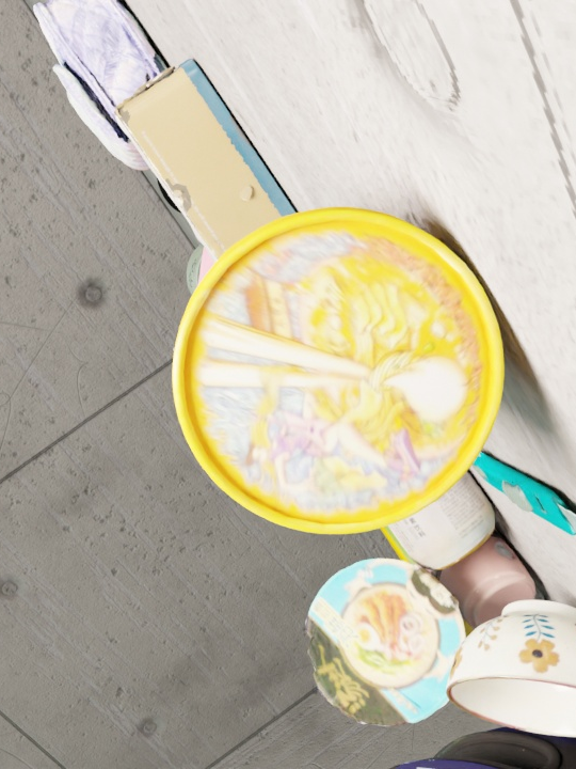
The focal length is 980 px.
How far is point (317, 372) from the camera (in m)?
0.342
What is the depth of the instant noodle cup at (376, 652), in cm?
70.9
